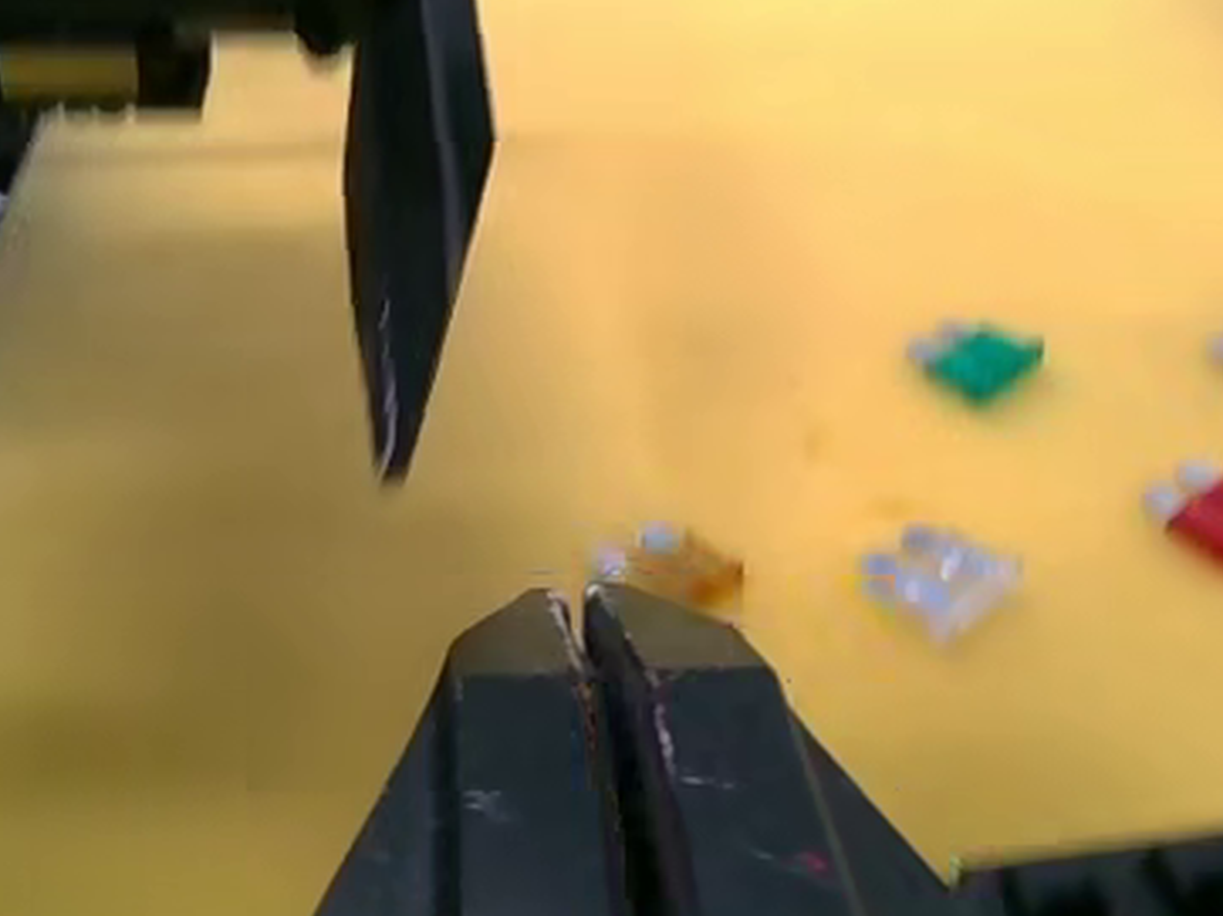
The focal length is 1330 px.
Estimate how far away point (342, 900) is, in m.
0.065
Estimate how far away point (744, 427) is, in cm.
23.4
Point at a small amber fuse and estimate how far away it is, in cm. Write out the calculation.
Pixel: (670, 562)
Endpoints: (617, 548), (741, 582)
Span in pixels = sqrt((741 - 617)^2 + (582 - 548)^2) = 129 px
Real span ≈ 2.0 cm
Depth = focal length * real span / span in pixels = 1330 * 2.0 / 129 = 20.6 cm
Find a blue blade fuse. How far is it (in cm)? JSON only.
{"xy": [940, 579], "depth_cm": 20.2}
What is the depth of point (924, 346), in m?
0.243
